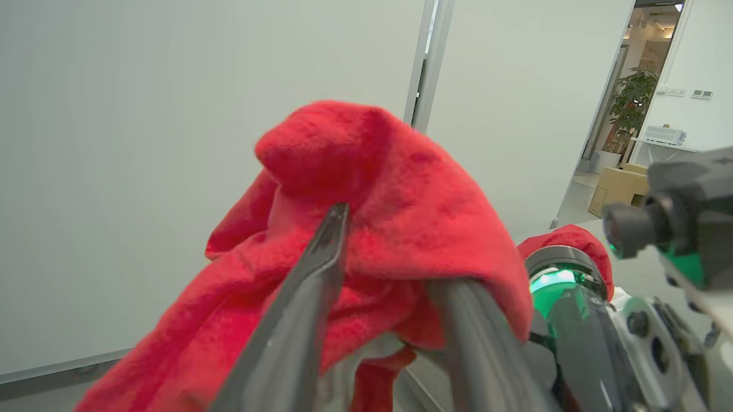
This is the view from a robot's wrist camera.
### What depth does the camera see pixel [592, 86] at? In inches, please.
Pixel [592, 86] has a depth from the camera of 44.2 in.

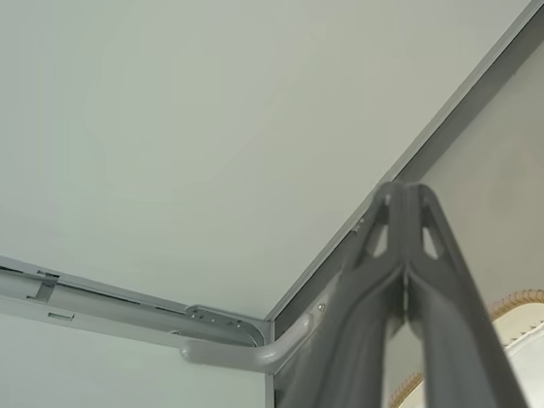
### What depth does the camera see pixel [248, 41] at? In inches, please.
Pixel [248, 41] has a depth from the camera of 26.4 in.

